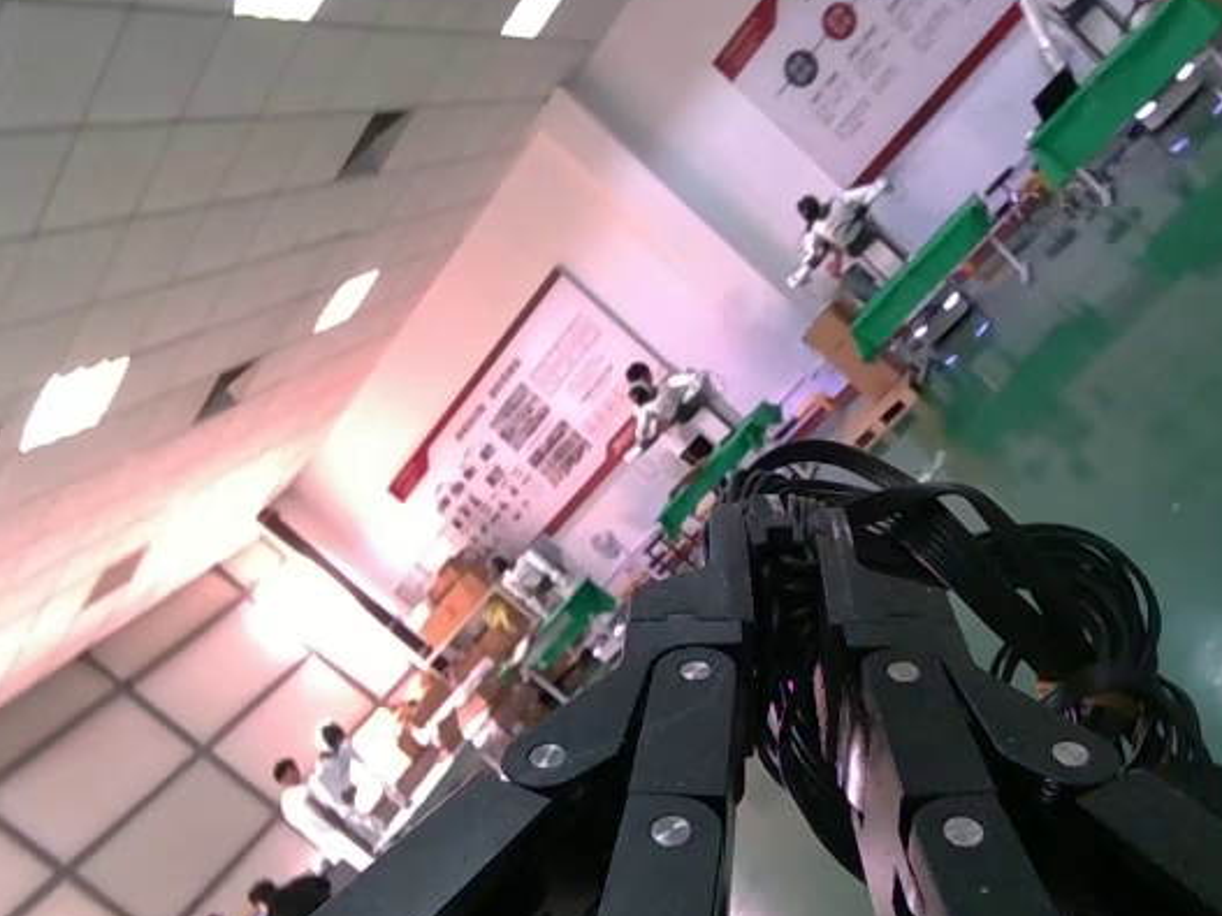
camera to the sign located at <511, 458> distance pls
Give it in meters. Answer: ~6.678 meters
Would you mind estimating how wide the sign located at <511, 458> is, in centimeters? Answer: ~107.1 centimeters
